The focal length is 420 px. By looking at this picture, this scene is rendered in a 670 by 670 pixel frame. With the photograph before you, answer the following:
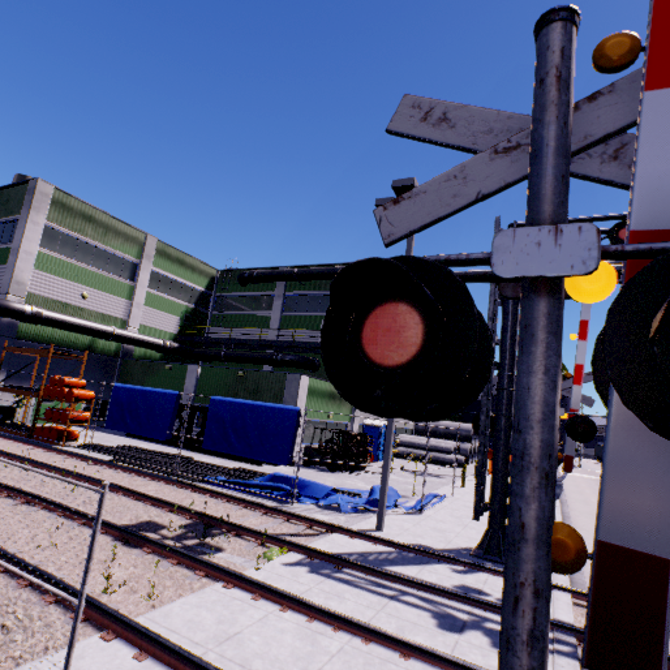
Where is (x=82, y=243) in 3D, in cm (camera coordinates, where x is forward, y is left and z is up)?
(2926, 1737, 629)

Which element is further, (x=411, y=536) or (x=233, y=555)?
(x=411, y=536)

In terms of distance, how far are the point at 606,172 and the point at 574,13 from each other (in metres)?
0.80

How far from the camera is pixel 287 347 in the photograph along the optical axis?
34.3m

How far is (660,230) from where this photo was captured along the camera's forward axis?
5.63 feet

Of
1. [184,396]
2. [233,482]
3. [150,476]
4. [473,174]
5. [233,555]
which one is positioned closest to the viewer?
[473,174]

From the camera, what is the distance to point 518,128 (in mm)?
2268

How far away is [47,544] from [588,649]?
9128 mm

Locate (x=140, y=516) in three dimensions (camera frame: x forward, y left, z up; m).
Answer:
(10.13, 4.74, -4.45)

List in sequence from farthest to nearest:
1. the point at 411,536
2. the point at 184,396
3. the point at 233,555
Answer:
the point at 184,396, the point at 411,536, the point at 233,555

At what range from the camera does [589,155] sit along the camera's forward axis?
2.07 m

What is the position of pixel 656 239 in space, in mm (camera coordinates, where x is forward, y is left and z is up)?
(1715, -1331, 394)

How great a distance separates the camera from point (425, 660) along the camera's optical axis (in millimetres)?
5334

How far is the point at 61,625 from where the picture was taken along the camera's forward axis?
520 centimetres

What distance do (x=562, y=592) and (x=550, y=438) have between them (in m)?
9.05

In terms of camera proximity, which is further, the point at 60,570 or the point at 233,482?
the point at 233,482

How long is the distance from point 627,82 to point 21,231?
105 feet

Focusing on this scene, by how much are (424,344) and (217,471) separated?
16639 mm

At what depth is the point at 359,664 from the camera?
5102 millimetres

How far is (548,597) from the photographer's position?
1597 millimetres

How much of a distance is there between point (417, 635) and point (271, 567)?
3.05m

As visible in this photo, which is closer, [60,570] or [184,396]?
[60,570]

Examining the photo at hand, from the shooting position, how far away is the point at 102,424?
100 ft
